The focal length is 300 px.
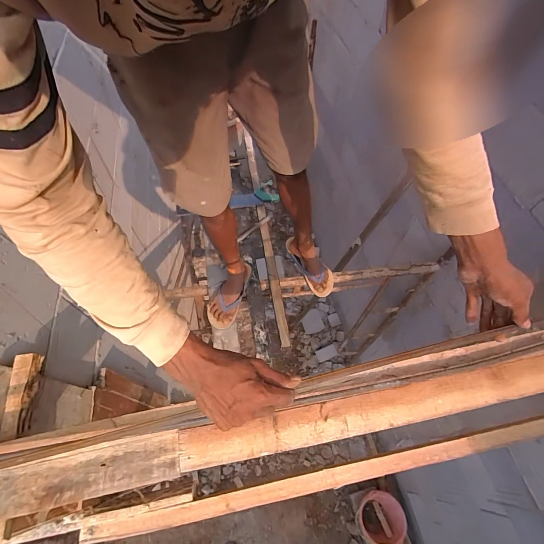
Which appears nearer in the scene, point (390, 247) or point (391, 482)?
point (390, 247)

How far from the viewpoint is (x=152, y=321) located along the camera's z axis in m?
0.336

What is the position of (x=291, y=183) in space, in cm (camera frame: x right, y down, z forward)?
(5.7, -25.7, 86.2)

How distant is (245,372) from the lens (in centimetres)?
35.9

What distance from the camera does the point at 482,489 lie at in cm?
138.0

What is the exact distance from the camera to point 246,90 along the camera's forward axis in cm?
64.6

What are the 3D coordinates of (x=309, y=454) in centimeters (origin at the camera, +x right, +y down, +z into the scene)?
(31.9, 155.7, 254.0)

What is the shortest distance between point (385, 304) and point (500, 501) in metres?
0.985

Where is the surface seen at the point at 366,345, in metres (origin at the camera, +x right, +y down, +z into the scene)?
(0.763, 0.594, 2.404)

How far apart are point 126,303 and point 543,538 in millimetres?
1670

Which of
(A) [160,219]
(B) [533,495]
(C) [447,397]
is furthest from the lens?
(A) [160,219]

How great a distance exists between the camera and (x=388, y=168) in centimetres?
212.4

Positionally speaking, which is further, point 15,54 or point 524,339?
point 524,339

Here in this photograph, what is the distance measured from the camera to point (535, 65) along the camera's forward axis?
96.1 cm

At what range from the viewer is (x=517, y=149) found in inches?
40.45

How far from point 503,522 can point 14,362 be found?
1.876 meters

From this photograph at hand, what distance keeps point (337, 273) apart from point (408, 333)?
2.484ft

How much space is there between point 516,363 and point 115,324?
0.635 metres

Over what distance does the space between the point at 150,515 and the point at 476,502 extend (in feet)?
5.130

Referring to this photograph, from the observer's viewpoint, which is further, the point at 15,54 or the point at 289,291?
the point at 289,291

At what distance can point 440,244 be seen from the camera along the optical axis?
144.4 centimetres

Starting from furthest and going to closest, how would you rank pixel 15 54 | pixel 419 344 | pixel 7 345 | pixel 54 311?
pixel 419 344 > pixel 54 311 > pixel 7 345 > pixel 15 54

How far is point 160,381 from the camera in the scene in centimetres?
138.0
